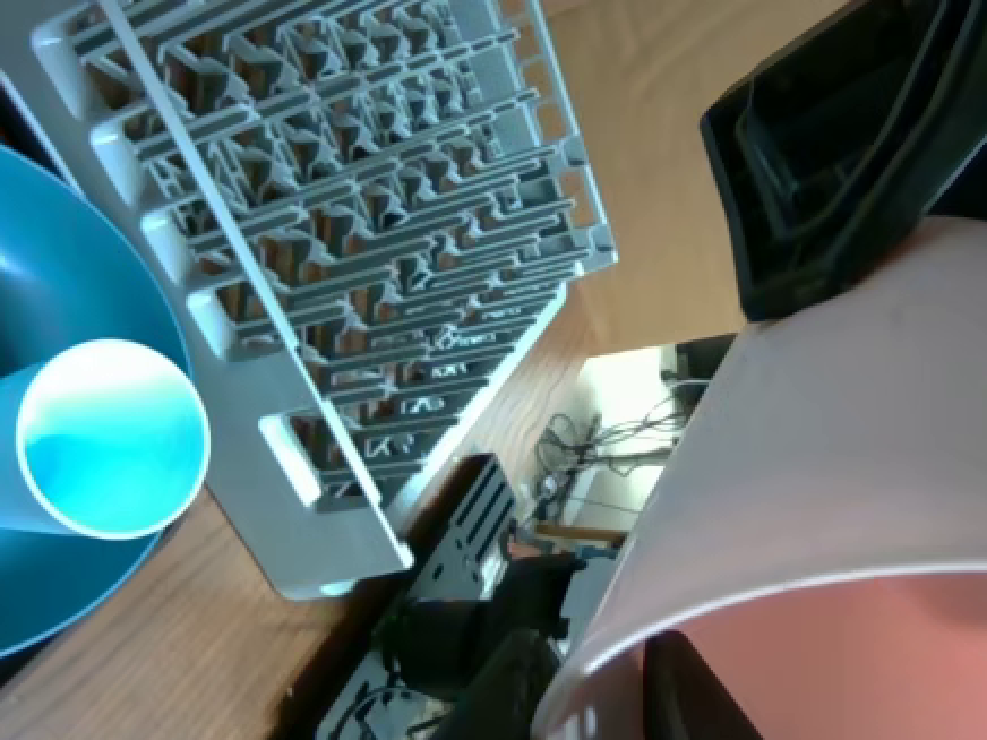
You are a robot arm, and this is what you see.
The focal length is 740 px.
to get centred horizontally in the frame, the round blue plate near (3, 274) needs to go right.
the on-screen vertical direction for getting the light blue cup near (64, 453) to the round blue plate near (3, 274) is up
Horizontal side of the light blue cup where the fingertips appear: right
